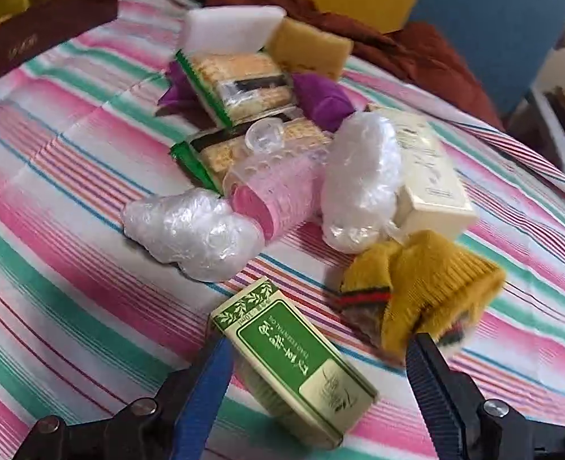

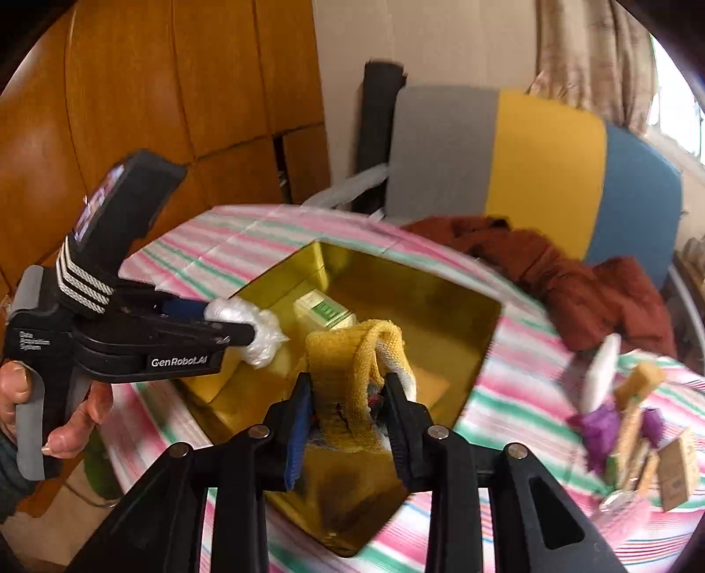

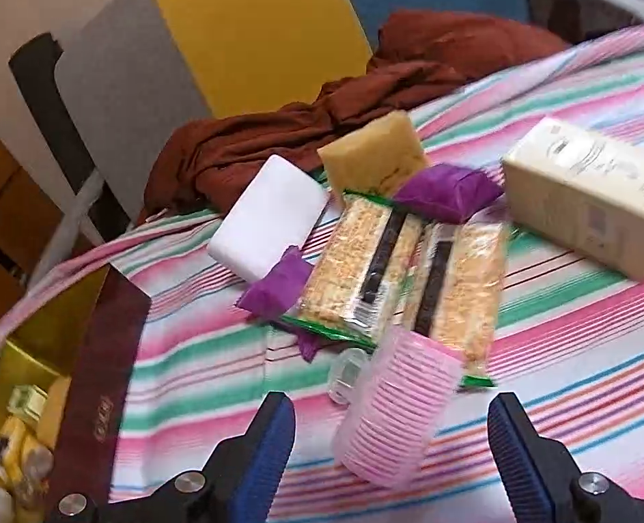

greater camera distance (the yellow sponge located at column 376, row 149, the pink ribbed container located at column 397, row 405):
yellow sponge
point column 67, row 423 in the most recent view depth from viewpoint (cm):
23.4
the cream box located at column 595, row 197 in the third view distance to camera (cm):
16.7
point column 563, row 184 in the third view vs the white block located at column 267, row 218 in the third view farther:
white block located at column 267, row 218 in the third view
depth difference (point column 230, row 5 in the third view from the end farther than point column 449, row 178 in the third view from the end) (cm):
11.7
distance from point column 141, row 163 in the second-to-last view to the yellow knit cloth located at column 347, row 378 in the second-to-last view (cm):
12.4
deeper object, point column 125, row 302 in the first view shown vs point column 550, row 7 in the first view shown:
point column 550, row 7 in the first view shown
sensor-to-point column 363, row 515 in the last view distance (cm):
16.5
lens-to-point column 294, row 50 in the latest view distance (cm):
80.6
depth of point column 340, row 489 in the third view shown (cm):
17.8
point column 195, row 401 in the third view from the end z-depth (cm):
8.1
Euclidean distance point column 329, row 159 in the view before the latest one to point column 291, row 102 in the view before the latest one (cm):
42.6
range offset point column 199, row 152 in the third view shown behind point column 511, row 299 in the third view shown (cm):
17.4
